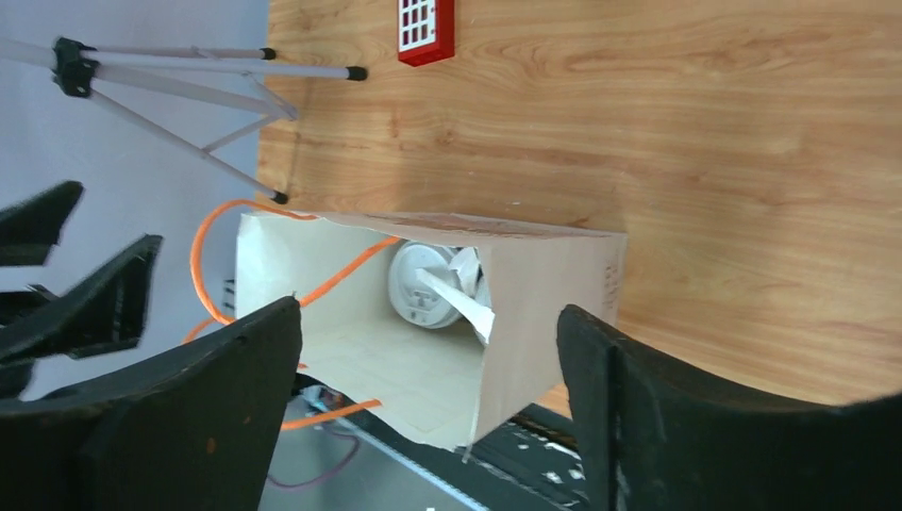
Side offset from my fingertips to the white lid @ (418,302)?
A. 2.2 cm to the right
B. 2.2 cm to the left
B
Where does the white paper bag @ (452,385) sit laterally compared with the fingertips?
1.0 cm to the right
How far is it, along the gripper's heading, from the fingertips to the white lid @ (418,302)?
A. 16.4 cm
B. 9.1 cm
A
What's the forward offset of the white paper bag from the fingertips along the tool axis?
A. 15.9 cm
B. 10.9 cm
C. 5.0 cm
D. 7.4 cm
C
